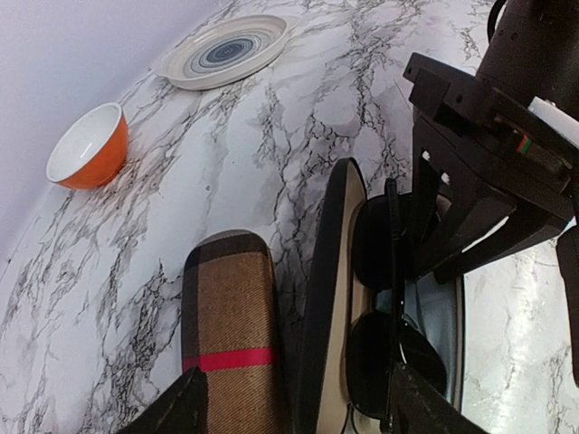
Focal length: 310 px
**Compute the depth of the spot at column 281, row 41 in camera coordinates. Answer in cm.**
34.3 centimeters.

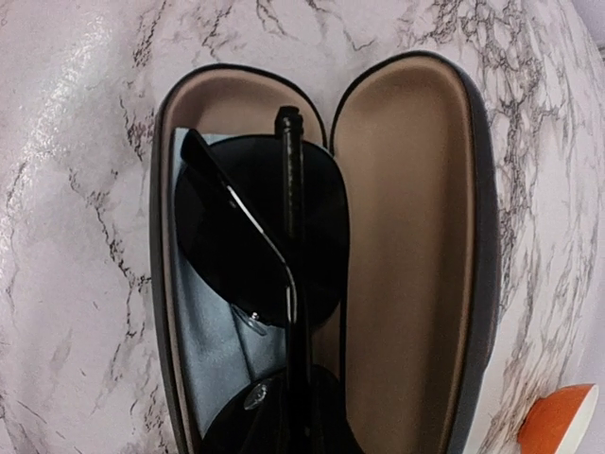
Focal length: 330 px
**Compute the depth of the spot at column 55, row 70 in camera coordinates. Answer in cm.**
8.8 centimeters.

